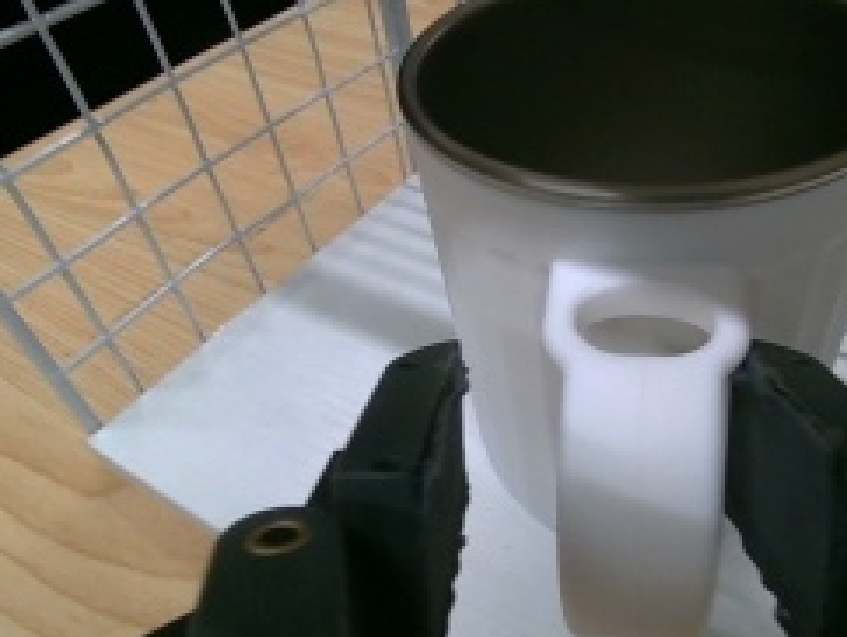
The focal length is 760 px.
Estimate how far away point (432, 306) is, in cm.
24.5
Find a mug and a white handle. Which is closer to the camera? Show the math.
Mug: pixel (663, 110), depth ≈ 18.0 cm
White handle: pixel (656, 488), depth ≈ 8.3 cm
Comparison: 8.3 < 18.0
Answer: white handle
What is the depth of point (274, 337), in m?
0.240
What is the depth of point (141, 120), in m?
0.380
